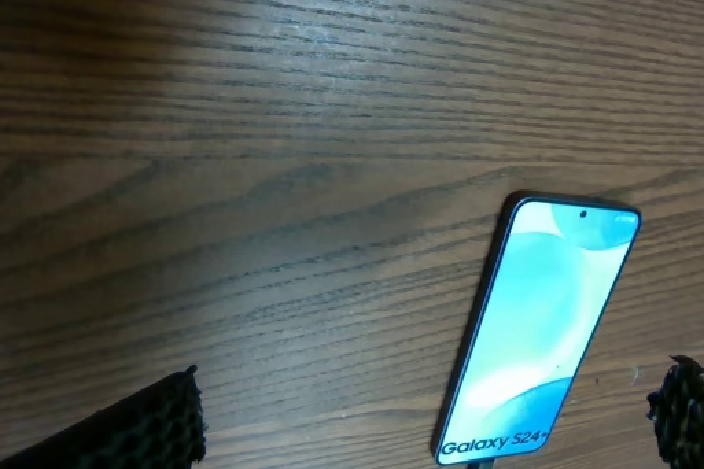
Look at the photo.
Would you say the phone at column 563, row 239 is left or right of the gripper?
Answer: right
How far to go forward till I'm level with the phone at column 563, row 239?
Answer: approximately 0.112 meters
